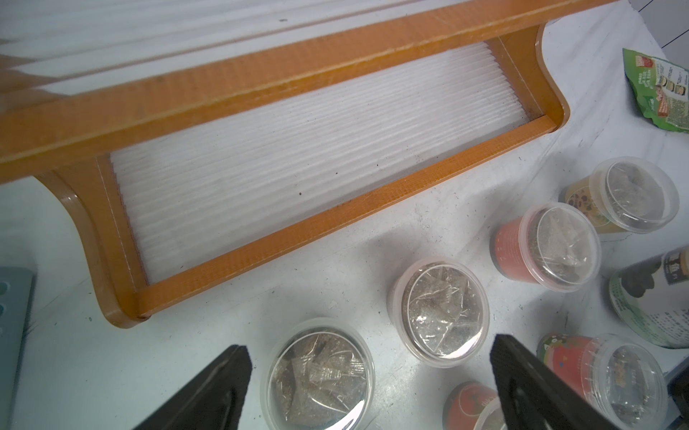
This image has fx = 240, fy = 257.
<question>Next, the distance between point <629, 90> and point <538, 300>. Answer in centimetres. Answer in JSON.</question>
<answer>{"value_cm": 36.2}</answer>
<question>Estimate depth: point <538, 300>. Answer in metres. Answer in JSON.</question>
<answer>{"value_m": 0.276}</answer>
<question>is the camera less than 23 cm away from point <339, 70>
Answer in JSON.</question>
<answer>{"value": true}</answer>
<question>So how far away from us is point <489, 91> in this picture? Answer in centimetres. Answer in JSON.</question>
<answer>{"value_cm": 32.1}</answer>
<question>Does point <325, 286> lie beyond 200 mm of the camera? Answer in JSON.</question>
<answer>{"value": true}</answer>
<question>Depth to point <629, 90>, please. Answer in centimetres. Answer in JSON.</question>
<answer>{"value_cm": 37.4}</answer>
